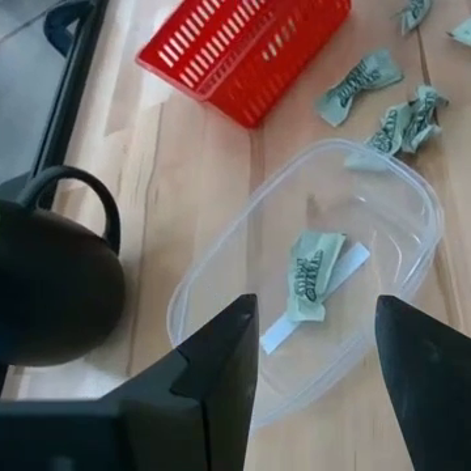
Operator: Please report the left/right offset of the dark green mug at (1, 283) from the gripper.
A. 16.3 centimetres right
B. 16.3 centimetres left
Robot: B
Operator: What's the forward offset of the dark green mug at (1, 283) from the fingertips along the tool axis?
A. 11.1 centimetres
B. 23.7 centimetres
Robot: A
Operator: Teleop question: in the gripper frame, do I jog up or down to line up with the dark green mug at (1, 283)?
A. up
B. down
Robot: B
